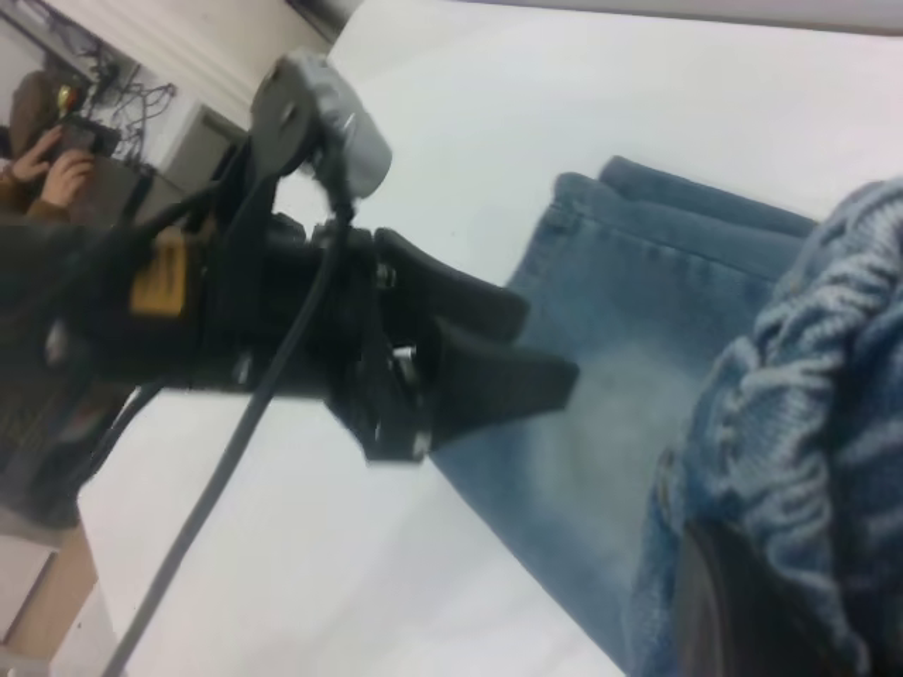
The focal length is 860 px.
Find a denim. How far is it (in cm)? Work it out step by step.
Location: (651, 267)
Edge pixels: (528, 568), (690, 182)
Size in the image = √((690 − 528)² + (568 − 182)²) = 419 px
Actual size ≈ 20.8 cm
Depth = focal length × actual size ÷ size in the image = 860 × 20.8 ÷ 419 = 42.7 cm
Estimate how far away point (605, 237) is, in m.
0.46
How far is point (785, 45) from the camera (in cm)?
43.2
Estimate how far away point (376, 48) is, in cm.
77.8
